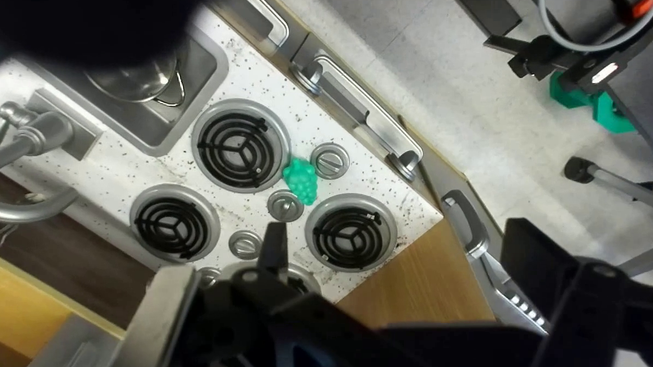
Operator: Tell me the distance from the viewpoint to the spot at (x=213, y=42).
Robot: 19.0 inches
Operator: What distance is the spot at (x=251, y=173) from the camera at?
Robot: 21.7 inches
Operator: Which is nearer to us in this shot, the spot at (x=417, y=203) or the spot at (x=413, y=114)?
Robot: the spot at (x=417, y=203)
